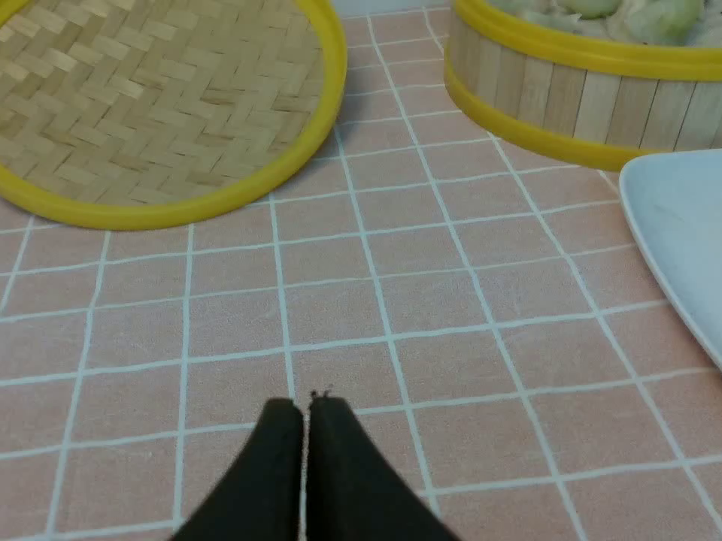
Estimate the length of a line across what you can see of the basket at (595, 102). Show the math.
Actual size ≈ 7.2 cm
Edge pixels: (594, 167), (615, 41)
Apparent size = √((615 - 594)² + (167 - 41)²) = 128 px
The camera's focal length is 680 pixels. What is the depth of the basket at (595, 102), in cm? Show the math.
Depth = focal length · actual size / apparent size = 680 · 7.2 / 128 = 38.2 cm
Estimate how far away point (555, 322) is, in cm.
31.3
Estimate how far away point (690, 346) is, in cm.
29.7
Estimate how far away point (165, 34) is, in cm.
49.4
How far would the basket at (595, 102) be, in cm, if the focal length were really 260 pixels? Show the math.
Depth = focal length · actual size / apparent size = 260 · 7.2 / 128 = 14.6 cm
